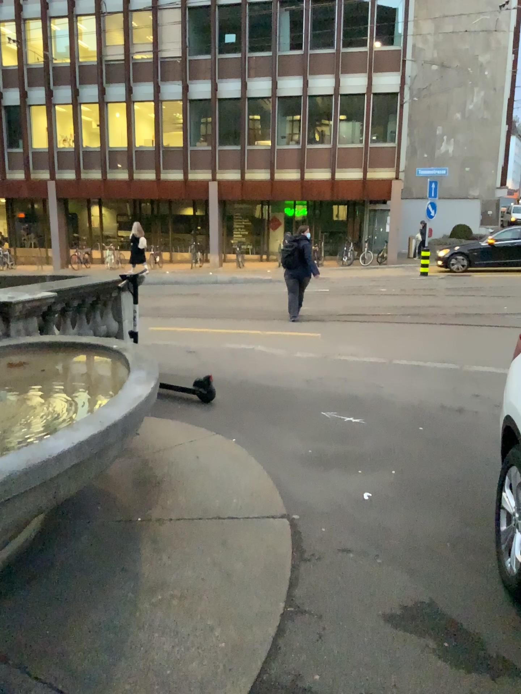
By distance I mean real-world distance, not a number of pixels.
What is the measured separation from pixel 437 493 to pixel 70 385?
2.55 meters

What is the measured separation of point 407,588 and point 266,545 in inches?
27.5

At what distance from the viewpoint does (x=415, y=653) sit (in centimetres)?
217

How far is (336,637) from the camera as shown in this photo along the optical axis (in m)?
2.25

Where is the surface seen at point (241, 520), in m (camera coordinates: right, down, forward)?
(-0.10, 0.97, 3.10)

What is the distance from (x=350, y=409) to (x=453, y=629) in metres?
2.63

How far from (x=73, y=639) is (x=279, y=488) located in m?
1.56

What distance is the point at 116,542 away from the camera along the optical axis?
2850mm

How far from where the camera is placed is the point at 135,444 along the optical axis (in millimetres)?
4094

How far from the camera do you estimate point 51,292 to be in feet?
14.9

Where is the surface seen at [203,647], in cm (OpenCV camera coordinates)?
(-21, 116, 217)

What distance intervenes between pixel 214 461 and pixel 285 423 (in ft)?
2.88

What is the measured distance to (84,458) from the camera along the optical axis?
2.20m

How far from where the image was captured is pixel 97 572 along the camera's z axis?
2.61 metres

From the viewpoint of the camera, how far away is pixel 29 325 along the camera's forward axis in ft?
13.1

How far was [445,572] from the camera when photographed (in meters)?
2.67

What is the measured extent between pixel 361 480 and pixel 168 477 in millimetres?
1200

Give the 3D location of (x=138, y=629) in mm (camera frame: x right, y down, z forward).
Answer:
(-472, 1131, 2258)
